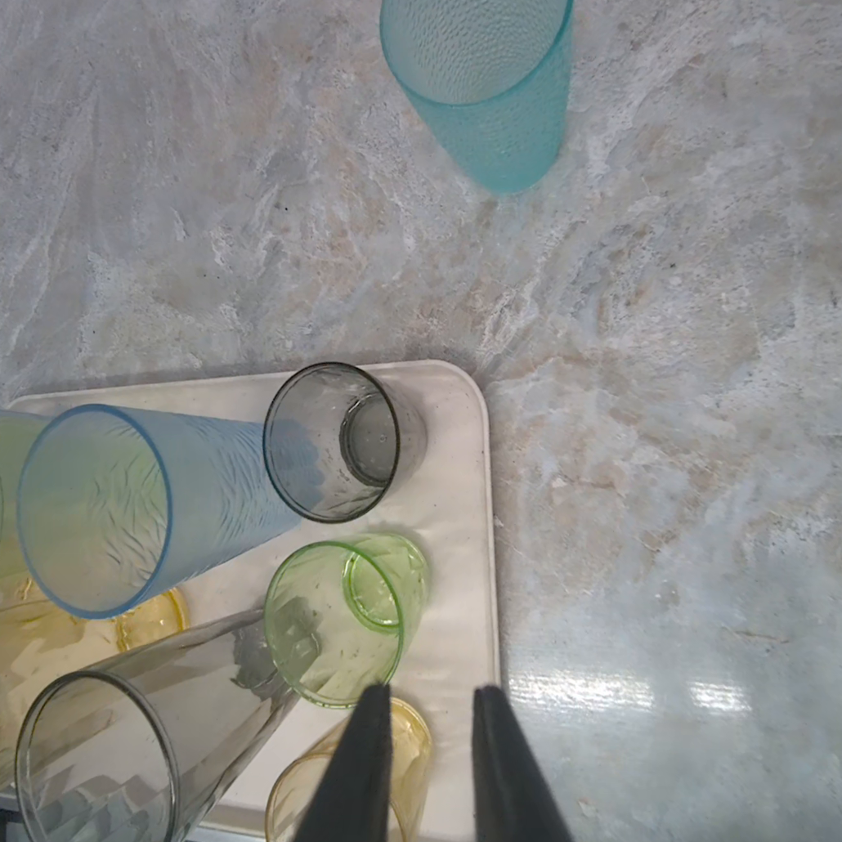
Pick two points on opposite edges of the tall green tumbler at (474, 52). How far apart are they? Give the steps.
True size ~ 7.8 cm
Opposite edges: (383, 52), (571, 52)
Size in the image = 571 - 383 = 188 px
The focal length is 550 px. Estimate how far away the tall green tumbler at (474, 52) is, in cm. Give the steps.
Depth = focal length * true size / size in the image = 550 * 7.8 / 188 = 22.8 cm
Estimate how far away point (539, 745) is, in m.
0.315
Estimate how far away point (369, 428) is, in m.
0.347
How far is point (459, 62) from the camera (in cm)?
22.5
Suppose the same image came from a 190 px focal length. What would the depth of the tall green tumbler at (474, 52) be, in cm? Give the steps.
Depth = focal length * true size / size in the image = 190 * 7.8 / 188 = 7.9 cm
